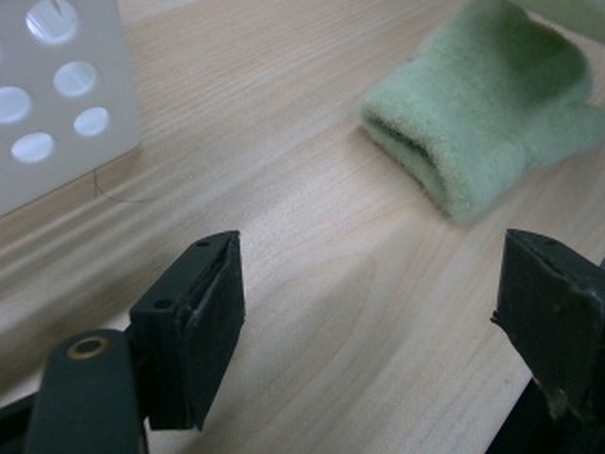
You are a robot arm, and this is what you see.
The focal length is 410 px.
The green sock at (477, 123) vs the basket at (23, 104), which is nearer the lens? the basket
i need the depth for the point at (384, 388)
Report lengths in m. 0.116 m
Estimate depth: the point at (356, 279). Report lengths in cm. 13.0 cm
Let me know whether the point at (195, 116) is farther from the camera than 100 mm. yes
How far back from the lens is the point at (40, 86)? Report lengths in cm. 9.4 cm
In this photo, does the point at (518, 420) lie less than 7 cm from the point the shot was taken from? no
